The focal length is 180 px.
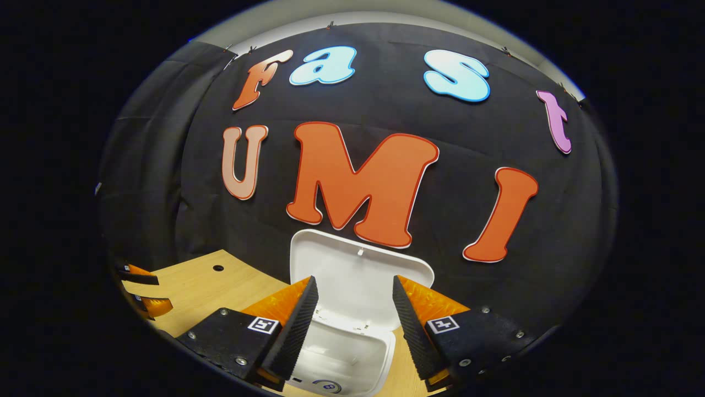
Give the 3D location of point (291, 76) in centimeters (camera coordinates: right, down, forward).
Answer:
(-18.7, -42.7, 36.9)

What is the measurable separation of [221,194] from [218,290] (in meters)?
0.441

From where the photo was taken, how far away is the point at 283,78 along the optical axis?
0.376 metres

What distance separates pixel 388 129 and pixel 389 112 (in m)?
0.045

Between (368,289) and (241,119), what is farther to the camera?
(241,119)

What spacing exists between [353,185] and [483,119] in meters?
0.351

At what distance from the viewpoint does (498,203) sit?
0.307 meters

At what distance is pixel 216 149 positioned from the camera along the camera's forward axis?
0.518 metres

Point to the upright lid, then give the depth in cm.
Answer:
(358, 275), 19.6 cm

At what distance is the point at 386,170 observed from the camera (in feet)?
1.165

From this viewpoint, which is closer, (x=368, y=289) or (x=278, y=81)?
(x=368, y=289)

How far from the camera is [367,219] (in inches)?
15.50

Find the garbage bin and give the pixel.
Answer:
(344, 358)

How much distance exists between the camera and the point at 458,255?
0.371 meters

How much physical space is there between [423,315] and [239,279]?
0.766m

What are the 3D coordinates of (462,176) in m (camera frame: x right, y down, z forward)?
(0.233, -0.065, 0.322)

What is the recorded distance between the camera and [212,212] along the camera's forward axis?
0.628 m

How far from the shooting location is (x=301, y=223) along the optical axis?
46.2cm
